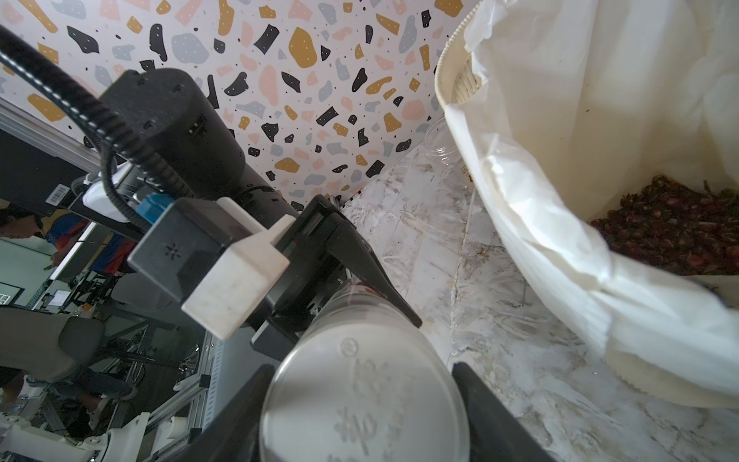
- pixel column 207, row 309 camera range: 91 mm
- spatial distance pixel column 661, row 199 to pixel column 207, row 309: 442 mm
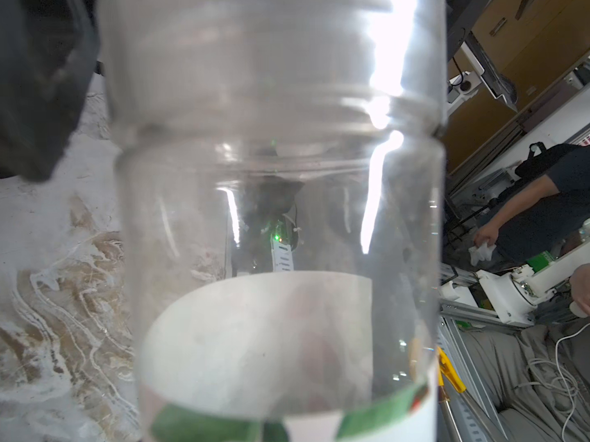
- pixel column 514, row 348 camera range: 742 mm
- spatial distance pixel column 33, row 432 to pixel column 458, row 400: 638 mm
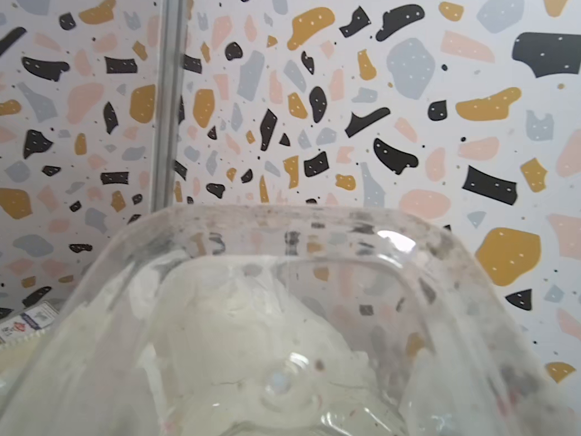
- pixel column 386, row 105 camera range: 451 mm
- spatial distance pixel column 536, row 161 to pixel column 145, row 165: 625 mm
